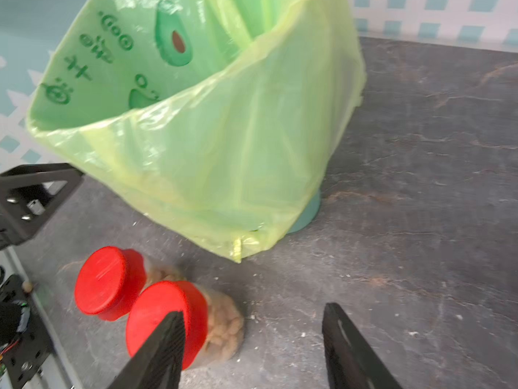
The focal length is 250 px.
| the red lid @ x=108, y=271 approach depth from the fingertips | 12.9 cm |
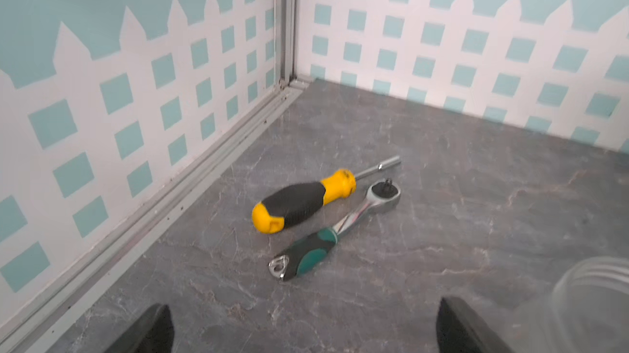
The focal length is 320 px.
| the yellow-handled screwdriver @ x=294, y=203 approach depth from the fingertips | 16.9 cm |
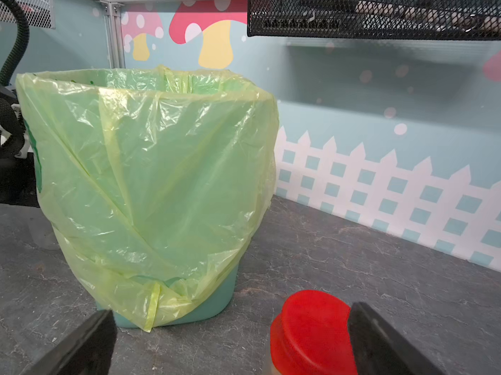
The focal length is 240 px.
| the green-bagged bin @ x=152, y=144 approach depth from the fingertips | 10.0 cm |
